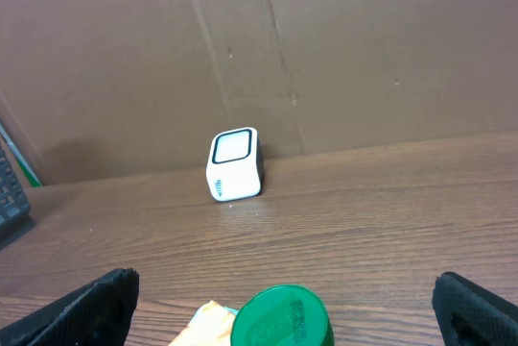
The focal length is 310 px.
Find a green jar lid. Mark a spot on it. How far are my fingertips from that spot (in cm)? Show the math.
Where the fingertips would meet: pixel (286, 286), depth ≈ 9.5 cm
Green jar lid: pixel (282, 318), depth ≈ 20.4 cm
Ahead = object depth − fingertip depth = 20.4 − 9.5 = 10.9 cm
Right of the fingertips ≈ -0.3 cm
Down from the fingertips ≈ 6.2 cm
Total distance = √(ahead² + right² + down²) = √(10.9² + (-0.3)² + 6.2²) = 12.5 cm
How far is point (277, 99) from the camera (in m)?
0.615
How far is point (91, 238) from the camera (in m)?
0.537
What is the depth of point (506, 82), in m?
0.504
